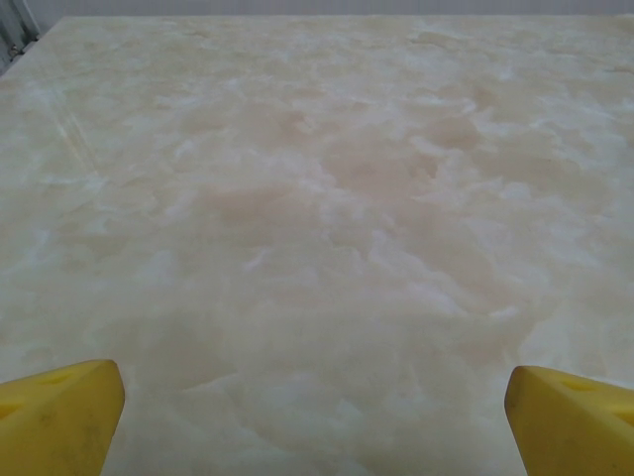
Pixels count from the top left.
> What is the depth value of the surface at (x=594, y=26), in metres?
About 0.370 metres.
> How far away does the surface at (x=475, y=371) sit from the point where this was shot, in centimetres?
It's roughly 15.8 centimetres from the lens.
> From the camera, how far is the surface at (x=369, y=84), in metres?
Somewhere near 0.304 metres.
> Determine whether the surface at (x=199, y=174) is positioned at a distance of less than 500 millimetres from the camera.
yes
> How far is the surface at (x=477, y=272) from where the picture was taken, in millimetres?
It's roughly 190 millimetres from the lens.
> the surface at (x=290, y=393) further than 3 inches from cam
yes
